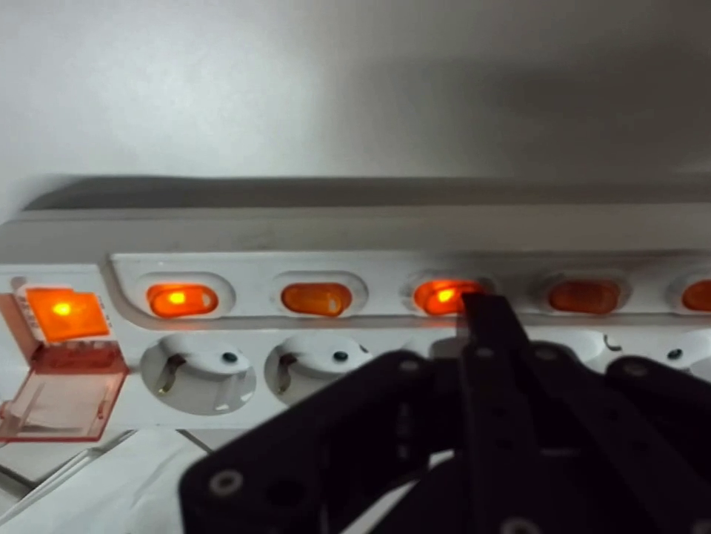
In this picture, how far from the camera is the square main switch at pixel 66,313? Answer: 176 mm.
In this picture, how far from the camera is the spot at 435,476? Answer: 90 mm.
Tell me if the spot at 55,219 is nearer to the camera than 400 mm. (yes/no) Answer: Yes.
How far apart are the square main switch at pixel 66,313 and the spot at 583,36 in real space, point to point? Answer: 179 mm.
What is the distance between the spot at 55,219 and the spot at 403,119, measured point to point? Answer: 117 mm.
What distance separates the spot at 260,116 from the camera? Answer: 176 mm.
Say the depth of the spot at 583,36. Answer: 157 mm.
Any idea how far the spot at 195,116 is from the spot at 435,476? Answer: 136 mm.
